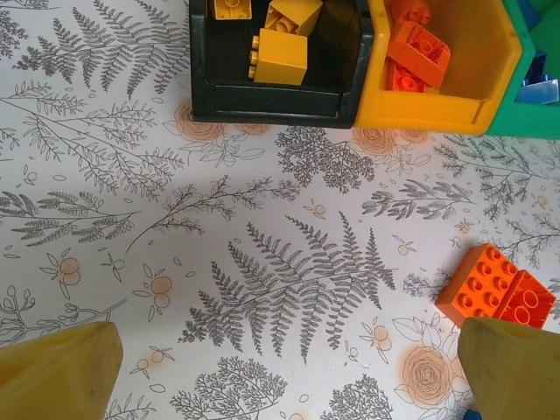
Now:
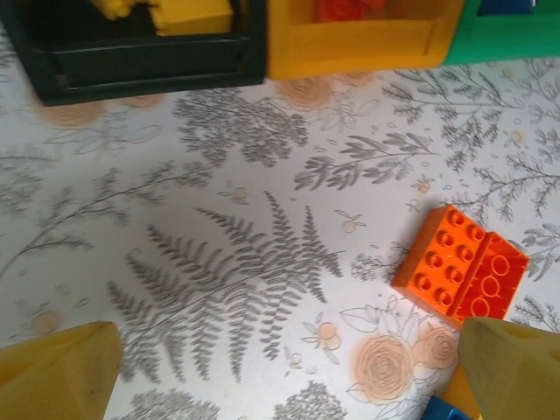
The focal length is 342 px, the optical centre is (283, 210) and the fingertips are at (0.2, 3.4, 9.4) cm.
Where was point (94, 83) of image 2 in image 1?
[233, 110]
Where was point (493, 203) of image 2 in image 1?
[523, 251]
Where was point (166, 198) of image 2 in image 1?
[263, 204]
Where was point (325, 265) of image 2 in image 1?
[382, 278]
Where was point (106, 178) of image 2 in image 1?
[220, 182]
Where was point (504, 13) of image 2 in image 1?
[533, 103]
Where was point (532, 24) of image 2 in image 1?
[555, 113]
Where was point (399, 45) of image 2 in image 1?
[454, 115]
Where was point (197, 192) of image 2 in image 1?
[286, 204]
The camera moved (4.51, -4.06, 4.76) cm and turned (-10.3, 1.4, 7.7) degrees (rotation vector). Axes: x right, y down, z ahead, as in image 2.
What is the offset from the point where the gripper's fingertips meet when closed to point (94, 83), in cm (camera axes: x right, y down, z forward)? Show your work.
In image 1: (233, 110)
Lens distortion: small
Corrected for the turn = (233, 110) rotated by (10.3, -1.4, -7.7) degrees = (202, 47)
Shift in x = 202 - 94 = 108 px
Pixels from centre = 202 - 283 = -81 px
Depth = (focal length * move right - pixels from centre * move ahead) / shift = (342 * 4.51 - (-81) * 4.76) / 108 = (1542.42 - (-385.56)) / 108 = 1927.98 / 108 = 17.9 cm
Right of the camera = (x - centre x) * depth / focal length = (94 - 283) * 17.9 / 342 = -9.9 cm
Down from the camera = (y - centre y) * depth / focal length = (83 - 210) * 17.9 / 342 = -6.6 cm
Offset = (right, down, depth) - fingertips = (-9.9, -6.6, 17.9) - (0.2, 3.4, 9.4) = (-10.1, -10.0, 8.5) cm
If I closed now, would that point be between the fingertips? no
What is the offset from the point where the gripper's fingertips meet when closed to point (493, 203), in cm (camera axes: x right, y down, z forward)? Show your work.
In image 1: (523, 251)
Lens distortion: small
Corrected for the turn = (523, 251) rotated by (10.3, -1.4, -7.7) degrees = (511, 158)
Shift in y = 158 - 203 = -45 px
Pixels from centre = 158 - 210 = -52 px
Depth = (focal length * move down - pixels from centre * move ahead) / shift = (342 * (-4.06) - (-52) * 4.76) / (-45) = (-1388.52 - (-247.52)) / (-45) = -1141 / (-45) = 25.4 cm
Right of the camera ≈ 15.9 cm
Down from the camera ≈ -0.5 cm
Offset = (right, down, depth) - fingertips = (15.9, -0.5, 25.4) - (0.2, 3.4, 9.4) = (15.7, -3.9, 16.0) cm
If I closed now, would that point be between the fingertips? no
